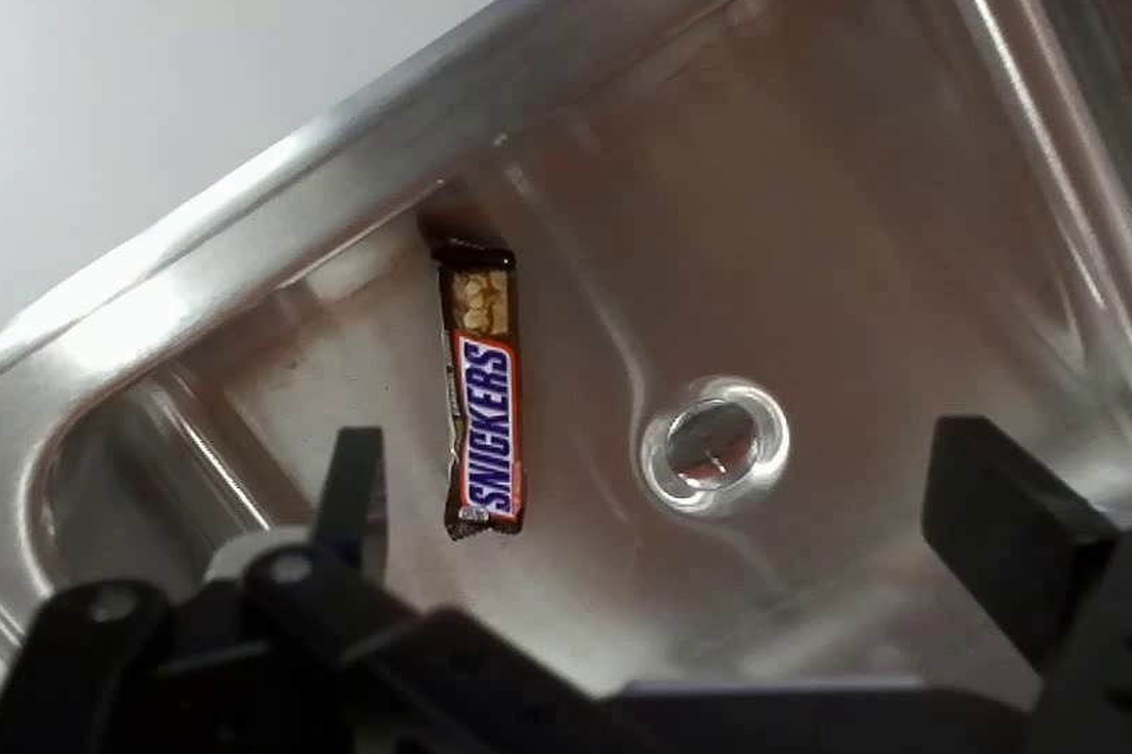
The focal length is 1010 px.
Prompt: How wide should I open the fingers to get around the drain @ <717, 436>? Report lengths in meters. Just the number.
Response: 0.068

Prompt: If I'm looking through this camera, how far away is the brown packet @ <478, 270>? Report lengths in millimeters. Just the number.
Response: 401

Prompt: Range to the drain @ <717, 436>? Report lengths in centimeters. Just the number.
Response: 45.4

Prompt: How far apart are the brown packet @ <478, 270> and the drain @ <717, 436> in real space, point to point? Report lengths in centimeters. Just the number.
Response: 14.0

